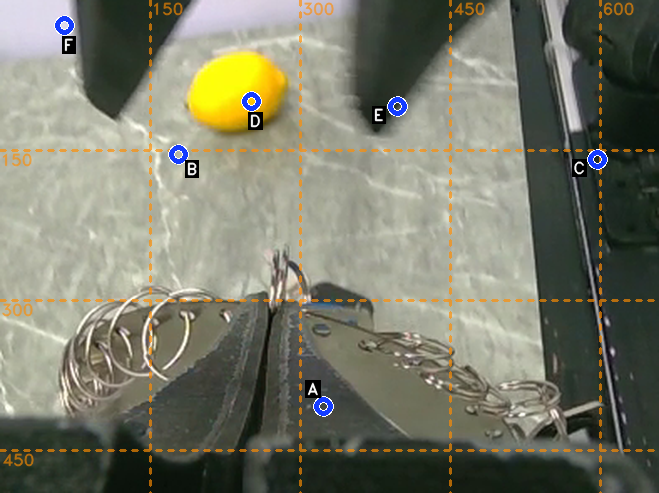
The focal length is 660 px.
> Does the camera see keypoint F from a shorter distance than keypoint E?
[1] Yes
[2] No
2
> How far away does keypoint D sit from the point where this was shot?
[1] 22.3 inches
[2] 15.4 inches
1
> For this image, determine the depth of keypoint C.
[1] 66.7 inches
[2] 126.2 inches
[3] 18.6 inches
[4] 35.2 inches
3
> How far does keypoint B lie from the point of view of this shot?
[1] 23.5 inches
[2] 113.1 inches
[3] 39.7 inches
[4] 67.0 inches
1
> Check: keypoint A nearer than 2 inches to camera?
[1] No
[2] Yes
1
